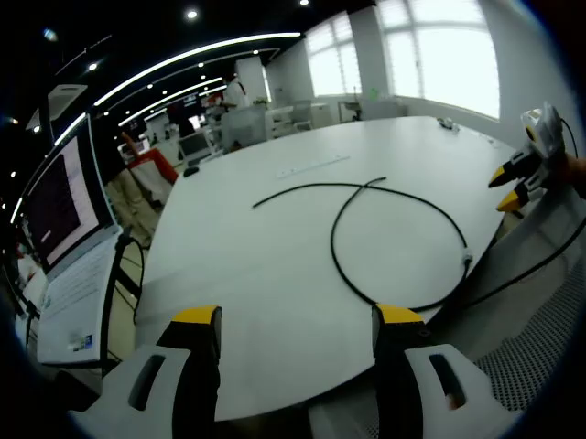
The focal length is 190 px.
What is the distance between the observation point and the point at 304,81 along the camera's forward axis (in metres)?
3.440

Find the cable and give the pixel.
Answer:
(396, 192)

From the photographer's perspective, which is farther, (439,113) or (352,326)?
(439,113)

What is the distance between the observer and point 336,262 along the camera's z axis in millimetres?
329

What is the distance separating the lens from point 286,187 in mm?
602

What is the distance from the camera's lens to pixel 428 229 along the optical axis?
0.382 meters

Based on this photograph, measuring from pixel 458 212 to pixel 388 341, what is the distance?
54.8 cm

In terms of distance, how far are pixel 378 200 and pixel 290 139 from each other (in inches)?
36.29

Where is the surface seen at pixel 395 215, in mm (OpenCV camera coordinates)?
(246, -15, 436)

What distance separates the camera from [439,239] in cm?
34.9

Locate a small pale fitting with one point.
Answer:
[466, 254]

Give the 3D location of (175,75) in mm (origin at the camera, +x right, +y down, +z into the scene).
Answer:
(-3346, -4056, 3430)

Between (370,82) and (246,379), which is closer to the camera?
(246,379)

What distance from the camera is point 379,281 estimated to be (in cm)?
29.0

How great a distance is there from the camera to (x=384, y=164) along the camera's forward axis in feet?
2.291

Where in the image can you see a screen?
(64, 210)

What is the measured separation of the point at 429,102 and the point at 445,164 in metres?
1.826

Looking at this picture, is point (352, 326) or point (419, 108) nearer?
point (352, 326)

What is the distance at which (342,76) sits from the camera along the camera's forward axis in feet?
8.543

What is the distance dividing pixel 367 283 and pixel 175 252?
15.96 inches
